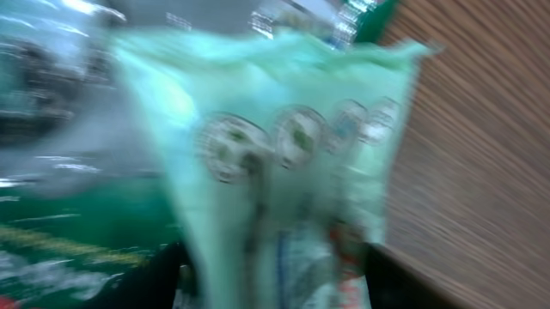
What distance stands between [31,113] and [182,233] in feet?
0.19

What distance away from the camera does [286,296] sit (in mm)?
97

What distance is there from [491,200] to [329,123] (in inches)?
4.24

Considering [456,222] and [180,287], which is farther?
[456,222]

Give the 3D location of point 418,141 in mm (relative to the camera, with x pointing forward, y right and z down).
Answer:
(119, 63, -5)

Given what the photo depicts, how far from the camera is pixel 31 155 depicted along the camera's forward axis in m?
0.09

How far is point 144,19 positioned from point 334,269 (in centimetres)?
10.3

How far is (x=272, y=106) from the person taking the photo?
7.2 centimetres

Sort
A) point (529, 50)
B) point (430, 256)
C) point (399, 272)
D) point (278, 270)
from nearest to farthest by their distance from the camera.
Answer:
point (399, 272) < point (278, 270) < point (529, 50) < point (430, 256)

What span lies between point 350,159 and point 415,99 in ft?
0.16

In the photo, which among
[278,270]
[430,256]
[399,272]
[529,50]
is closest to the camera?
[399,272]

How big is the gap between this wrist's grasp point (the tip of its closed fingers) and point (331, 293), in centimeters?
2.9

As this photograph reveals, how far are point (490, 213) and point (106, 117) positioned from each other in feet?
0.56

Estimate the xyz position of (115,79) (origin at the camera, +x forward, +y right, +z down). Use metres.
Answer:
(0.083, -0.047, -0.022)

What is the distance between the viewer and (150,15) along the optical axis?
0.261 feet

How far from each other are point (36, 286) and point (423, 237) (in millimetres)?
158

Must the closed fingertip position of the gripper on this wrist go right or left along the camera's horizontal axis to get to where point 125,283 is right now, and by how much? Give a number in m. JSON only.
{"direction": "left", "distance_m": 0.034}

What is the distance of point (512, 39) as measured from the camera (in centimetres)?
11.4

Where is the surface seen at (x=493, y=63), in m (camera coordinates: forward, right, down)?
(0.115, 0.092, -0.038)

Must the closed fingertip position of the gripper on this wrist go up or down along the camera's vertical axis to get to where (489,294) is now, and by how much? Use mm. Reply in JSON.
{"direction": "down", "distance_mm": 41}

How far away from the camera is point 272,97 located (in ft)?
0.24

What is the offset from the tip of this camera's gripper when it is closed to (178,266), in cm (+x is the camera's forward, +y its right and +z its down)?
(-0.7, -3.0, 0.1)

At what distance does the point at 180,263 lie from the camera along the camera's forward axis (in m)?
0.09

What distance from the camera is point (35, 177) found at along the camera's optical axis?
8.7 cm

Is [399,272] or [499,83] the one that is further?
[499,83]

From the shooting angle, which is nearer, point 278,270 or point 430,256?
point 278,270

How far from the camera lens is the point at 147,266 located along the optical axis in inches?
2.85
